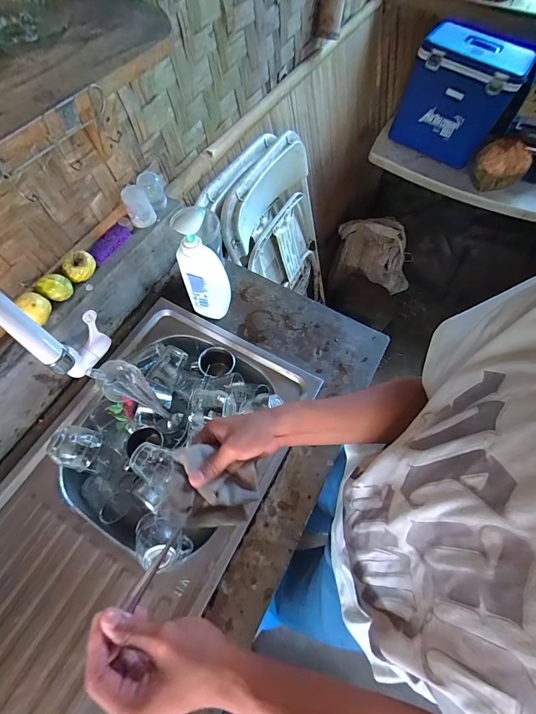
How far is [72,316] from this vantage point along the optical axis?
593 millimetres

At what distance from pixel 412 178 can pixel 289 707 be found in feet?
5.298

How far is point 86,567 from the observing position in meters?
0.519

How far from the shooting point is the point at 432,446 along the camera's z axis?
30.1cm

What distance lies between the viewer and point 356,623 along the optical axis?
1.550 ft

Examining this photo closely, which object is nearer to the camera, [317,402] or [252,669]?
[252,669]

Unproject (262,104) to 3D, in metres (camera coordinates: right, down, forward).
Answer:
(-0.016, -0.735, 0.925)

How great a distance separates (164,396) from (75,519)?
24.6cm

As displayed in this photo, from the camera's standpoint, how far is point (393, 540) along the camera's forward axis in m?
0.331

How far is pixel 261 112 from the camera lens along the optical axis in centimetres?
93.1

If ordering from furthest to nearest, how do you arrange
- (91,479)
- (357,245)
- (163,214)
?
(357,245)
(163,214)
(91,479)

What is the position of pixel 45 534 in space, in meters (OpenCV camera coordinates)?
(-0.365, 0.290, 0.542)

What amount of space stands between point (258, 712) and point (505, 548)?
0.791 feet

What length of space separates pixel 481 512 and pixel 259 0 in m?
1.139

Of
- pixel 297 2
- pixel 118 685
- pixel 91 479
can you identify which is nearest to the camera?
pixel 118 685

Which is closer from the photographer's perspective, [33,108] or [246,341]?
[33,108]

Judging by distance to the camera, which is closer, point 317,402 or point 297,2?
point 317,402

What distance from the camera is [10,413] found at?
570mm

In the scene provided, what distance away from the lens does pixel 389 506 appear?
341 millimetres

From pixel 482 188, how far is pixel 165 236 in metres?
1.328

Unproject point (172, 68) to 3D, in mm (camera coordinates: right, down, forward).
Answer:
(-194, -586, 642)

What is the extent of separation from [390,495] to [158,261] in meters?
0.638

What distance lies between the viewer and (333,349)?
0.690 metres
